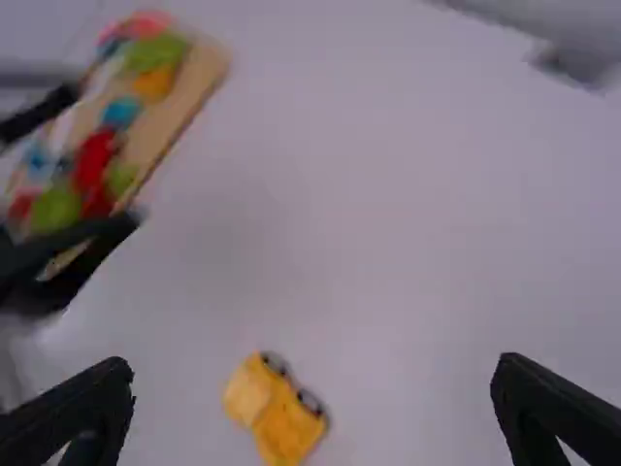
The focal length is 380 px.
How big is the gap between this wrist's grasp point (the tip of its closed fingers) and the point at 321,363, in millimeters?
265

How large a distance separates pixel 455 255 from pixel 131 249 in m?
0.39

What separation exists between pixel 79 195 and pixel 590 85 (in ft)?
1.93

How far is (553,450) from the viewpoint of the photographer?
3.11 inches

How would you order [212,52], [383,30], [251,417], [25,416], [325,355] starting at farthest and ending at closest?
[212,52] > [383,30] > [325,355] > [251,417] > [25,416]

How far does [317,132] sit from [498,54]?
0.20 m

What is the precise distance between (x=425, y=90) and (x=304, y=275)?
0.739 feet

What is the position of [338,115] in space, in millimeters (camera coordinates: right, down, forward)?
(29, -135, 420)

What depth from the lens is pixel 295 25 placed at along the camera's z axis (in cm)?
48.6

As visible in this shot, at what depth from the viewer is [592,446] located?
0.204ft

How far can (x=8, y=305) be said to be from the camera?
181 millimetres

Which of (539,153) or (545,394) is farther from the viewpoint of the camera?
(539,153)

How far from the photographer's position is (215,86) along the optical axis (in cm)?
50.8

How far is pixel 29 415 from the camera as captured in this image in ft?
0.21

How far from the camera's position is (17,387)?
18.75 inches

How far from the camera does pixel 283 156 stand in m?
0.43

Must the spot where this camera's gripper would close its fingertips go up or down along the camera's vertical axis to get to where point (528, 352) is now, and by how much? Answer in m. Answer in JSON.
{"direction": "down", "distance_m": 0.053}

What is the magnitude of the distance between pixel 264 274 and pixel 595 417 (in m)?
0.35

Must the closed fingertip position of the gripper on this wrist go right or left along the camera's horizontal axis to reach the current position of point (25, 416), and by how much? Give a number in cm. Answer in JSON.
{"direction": "left", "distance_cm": 5.0}

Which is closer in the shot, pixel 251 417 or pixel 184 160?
pixel 251 417

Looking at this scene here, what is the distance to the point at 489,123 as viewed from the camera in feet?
1.16

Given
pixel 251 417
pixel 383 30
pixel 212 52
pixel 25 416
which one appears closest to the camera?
pixel 25 416

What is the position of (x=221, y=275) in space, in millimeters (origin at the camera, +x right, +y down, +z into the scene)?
(-99, 41, 418)

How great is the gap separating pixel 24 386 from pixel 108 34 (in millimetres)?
525

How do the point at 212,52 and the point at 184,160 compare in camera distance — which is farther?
the point at 212,52

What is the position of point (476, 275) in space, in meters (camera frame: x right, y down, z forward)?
(0.139, 0.032, 0.318)

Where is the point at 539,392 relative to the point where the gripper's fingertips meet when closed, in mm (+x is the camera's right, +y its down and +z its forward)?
(45, -4, -20)
